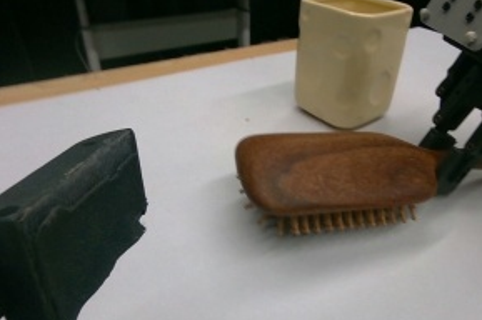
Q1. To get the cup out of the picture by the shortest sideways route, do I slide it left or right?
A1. right

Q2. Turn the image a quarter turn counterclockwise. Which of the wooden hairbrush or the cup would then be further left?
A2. the cup

